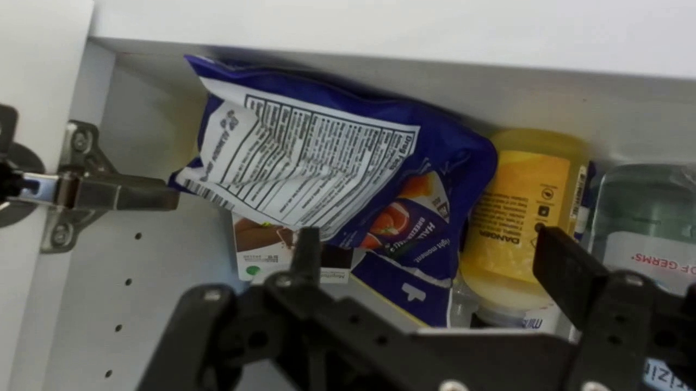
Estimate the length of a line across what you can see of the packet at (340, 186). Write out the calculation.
Real size ~ 13.8 cm
Edges: (197, 141), (461, 225)
Size in pixels = sqrt((461 - 197)**2 + (225 - 141)**2) = 277 px
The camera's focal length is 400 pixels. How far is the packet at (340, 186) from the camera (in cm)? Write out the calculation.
Distance = focal length * real size / size in pixels = 400 * 13.8 / 277 = 19.9 cm
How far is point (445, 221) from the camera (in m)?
0.250
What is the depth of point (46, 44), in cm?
17.0
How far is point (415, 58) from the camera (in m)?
0.133
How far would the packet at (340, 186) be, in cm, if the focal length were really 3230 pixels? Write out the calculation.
Distance = focal length * real size / size in pixels = 3230 * 13.8 / 277 = 160.9 cm
